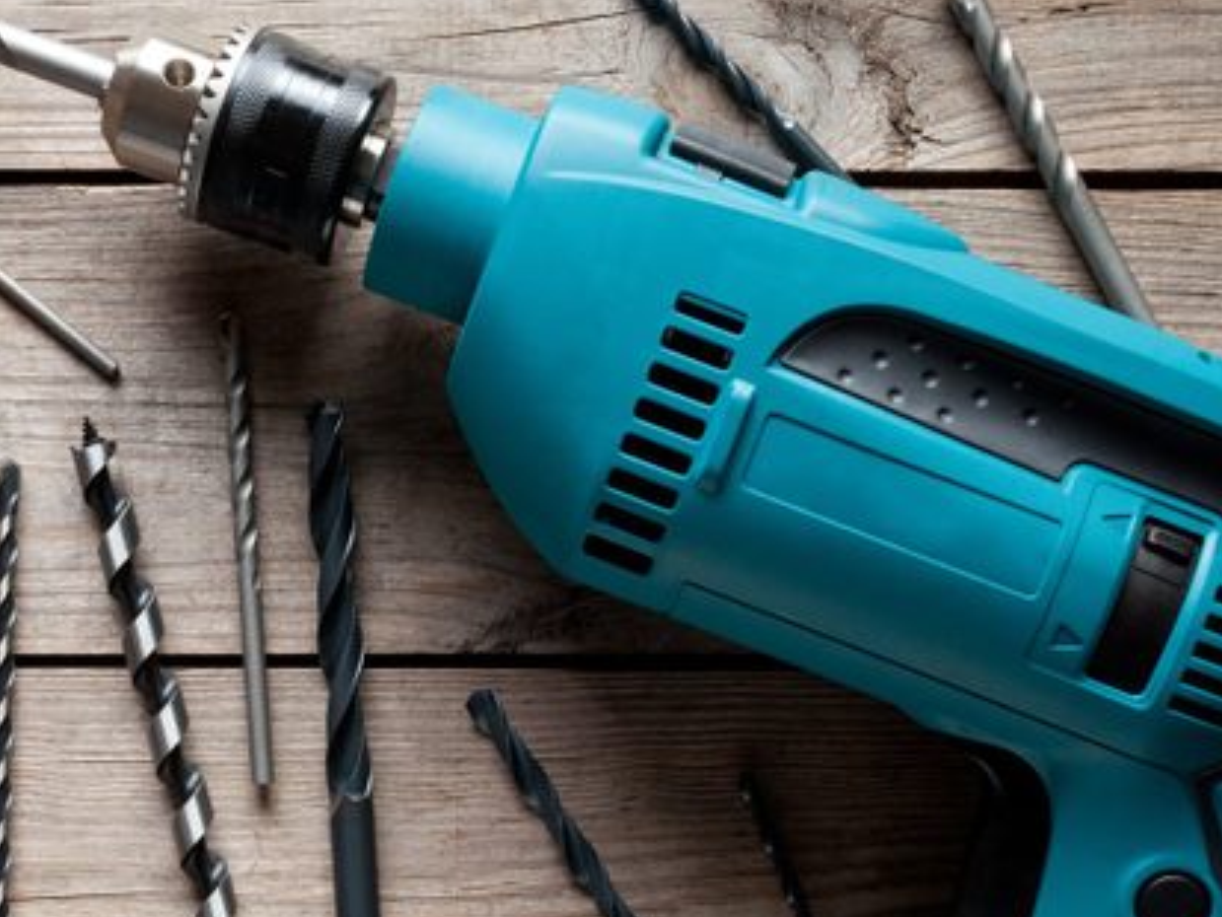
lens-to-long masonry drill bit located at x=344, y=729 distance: 67 centimetres
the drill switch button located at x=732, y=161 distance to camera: 62 centimetres
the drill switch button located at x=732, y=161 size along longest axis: 3 centimetres
